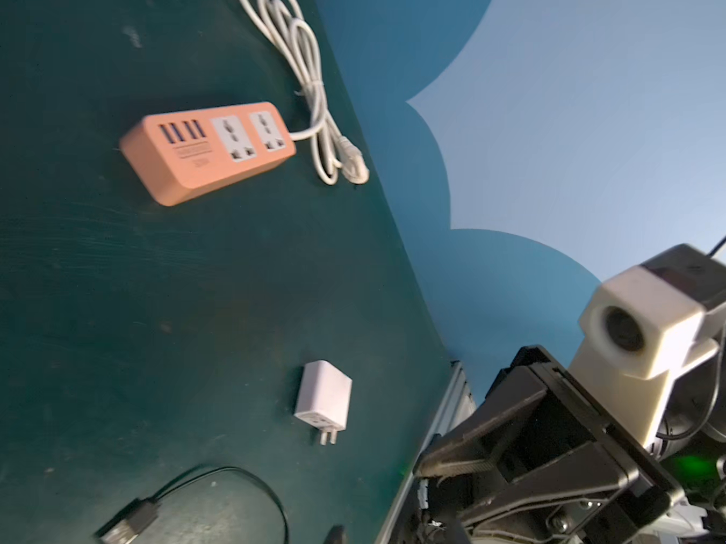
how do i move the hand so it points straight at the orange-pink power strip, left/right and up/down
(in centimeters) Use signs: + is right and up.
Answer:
[-14.4, +7.4]
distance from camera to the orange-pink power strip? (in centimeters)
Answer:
27.2
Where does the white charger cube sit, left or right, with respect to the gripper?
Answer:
left
